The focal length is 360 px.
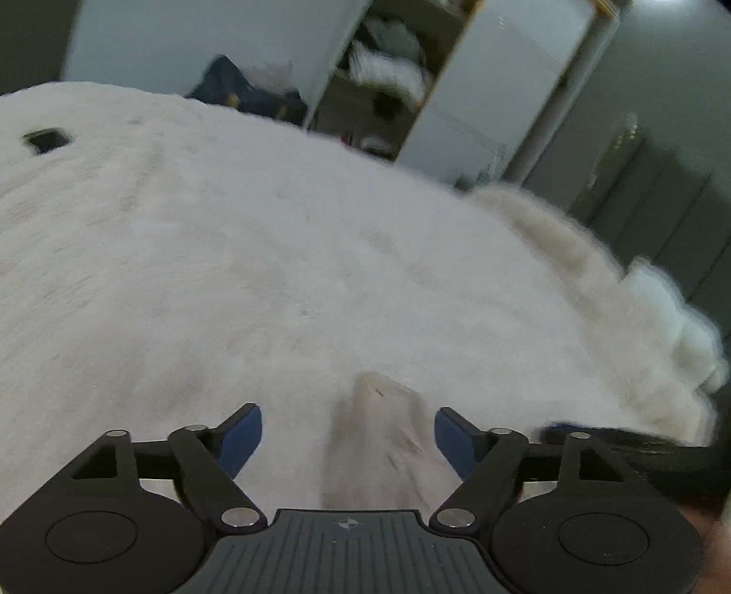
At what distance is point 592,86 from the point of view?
4.220ft

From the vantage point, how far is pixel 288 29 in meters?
1.438

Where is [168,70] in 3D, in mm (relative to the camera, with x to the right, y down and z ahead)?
(-1056, -1274, 1473)

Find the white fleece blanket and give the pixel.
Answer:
[264, 274]

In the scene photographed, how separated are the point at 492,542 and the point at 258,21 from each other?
6.819 feet

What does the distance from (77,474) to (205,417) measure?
0.126 m

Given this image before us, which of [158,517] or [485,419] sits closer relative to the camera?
[158,517]

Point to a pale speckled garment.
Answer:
[380, 447]

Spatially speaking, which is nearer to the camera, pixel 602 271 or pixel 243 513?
pixel 243 513

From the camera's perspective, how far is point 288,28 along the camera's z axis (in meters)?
1.436

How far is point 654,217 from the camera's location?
923mm

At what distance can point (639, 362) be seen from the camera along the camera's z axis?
0.579 meters

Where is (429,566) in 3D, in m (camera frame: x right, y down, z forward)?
(0.011, 0.042, 0.045)

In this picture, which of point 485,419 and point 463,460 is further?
point 485,419

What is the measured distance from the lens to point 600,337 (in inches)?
25.16

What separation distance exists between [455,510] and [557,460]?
38mm

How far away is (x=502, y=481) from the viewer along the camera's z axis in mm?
69

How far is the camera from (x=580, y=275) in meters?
0.813

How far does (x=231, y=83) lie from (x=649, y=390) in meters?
1.952
